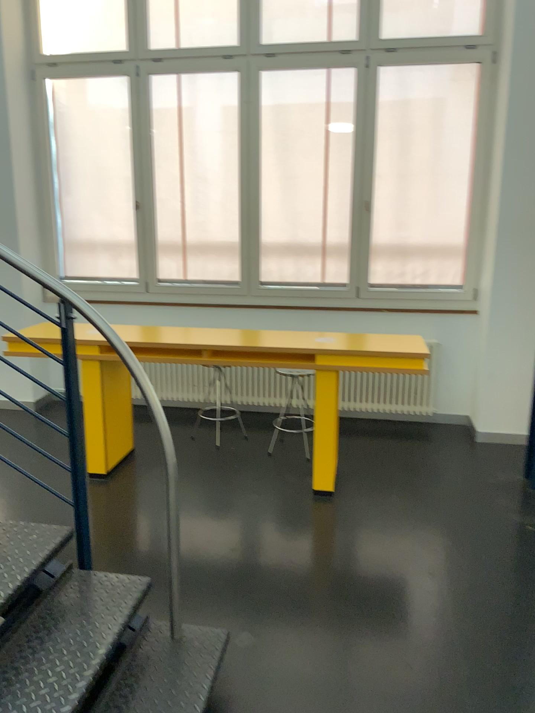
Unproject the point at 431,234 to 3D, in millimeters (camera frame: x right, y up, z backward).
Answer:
(1286, 892, -4613)

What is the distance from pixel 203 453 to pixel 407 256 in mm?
2214

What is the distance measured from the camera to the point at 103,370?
3816 millimetres

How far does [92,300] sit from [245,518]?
2476mm

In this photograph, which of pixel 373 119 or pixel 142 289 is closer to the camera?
pixel 373 119

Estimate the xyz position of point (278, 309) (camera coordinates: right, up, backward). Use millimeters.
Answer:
(100, 324, -4863)

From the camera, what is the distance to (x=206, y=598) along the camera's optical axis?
8.31ft

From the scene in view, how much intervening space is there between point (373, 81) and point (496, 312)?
1941mm

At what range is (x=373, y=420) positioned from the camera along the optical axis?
15.2 ft

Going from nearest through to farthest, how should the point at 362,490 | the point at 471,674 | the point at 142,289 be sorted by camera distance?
the point at 471,674
the point at 362,490
the point at 142,289

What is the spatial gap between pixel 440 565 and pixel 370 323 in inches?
90.4

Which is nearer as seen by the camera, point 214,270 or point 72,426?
point 72,426

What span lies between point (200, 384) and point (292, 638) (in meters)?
2.77

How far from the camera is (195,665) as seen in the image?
1928 millimetres

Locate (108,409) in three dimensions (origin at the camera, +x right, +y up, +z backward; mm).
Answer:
(-1033, -398, -3889)

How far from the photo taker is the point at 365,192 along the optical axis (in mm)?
4605

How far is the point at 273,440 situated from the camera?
4.32 meters

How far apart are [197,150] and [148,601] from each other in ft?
11.7

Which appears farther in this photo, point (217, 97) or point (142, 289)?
point (142, 289)

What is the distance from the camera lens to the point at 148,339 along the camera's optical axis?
3.67 metres

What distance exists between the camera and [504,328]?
413 cm

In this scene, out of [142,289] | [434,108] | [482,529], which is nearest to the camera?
[482,529]

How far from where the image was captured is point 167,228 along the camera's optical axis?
500 centimetres
